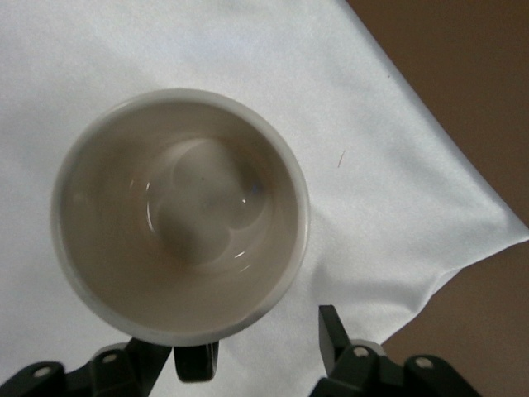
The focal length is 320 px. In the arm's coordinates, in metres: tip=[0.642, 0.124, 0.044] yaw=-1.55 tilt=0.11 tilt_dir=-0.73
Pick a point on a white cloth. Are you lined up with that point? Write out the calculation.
White cloth: at (405, 212)
Going straight down, the gripper lands at: (244, 293)
Offset right in the image ~ 0.104 m
Offset up in the image ~ 0.049 m
Image right, in the arm's axes = (cos(yaw), sin(yaw)) = (cos(-1.55), sin(-1.55)) = (0.021, -1.000)
Image up, in the arm's axes = (-sin(yaw), cos(yaw)) = (1.000, 0.021)
Move = offset right * image right + offset up * image up = 0.104 * (0.021, -1.000) + 0.049 * (1.000, 0.021) = (0.051, -0.103) m
New position = tip + move = (0.642, 0.124) + (0.051, -0.103) = (0.693, 0.021) m
Distance to move = sqrt(0.051**2 + (-0.103)**2) = 0.115 m
Lined up (within 0.02 m)? 0.115 >= 0.02, so no
